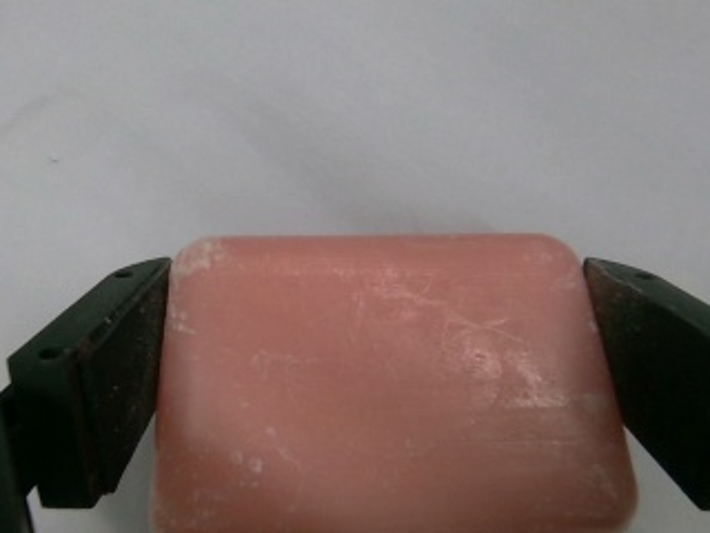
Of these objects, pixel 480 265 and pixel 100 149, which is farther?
pixel 100 149

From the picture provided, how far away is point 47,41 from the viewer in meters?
0.14

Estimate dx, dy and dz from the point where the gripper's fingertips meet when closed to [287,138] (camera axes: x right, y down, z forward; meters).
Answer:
(-0.022, -0.041, 0.017)

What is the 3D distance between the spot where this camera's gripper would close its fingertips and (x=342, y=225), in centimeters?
2.0

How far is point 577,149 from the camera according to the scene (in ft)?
0.44

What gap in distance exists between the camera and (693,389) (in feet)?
0.23

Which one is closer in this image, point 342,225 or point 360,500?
point 360,500

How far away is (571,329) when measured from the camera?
80 millimetres

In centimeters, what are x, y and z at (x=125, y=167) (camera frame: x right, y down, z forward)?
(-6.0, -2.6, 12.3)

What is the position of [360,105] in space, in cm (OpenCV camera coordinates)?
(0.1, -4.5, 13.5)

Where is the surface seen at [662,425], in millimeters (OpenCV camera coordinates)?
(46, 24, 75)

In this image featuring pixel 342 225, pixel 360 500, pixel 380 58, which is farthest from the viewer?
pixel 380 58

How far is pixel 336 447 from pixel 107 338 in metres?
0.04

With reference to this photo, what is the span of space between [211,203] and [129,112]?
38mm

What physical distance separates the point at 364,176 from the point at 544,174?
1.89 inches

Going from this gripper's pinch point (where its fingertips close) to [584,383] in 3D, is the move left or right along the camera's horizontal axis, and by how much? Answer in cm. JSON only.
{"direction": "right", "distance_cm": 3.2}

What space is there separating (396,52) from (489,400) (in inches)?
4.32

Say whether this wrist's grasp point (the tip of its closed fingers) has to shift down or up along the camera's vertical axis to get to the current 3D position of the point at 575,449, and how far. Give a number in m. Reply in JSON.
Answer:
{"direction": "down", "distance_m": 0.020}

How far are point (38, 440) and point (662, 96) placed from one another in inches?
6.74

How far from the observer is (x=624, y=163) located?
0.439ft

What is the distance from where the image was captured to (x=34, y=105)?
0.13m

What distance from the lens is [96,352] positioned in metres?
0.06

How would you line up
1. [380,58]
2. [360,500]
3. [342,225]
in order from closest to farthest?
[360,500] < [342,225] < [380,58]

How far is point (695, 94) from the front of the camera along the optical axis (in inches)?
5.71

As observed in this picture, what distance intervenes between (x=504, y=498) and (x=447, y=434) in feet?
0.04

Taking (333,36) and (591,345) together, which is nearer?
(591,345)

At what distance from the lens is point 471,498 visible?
66mm
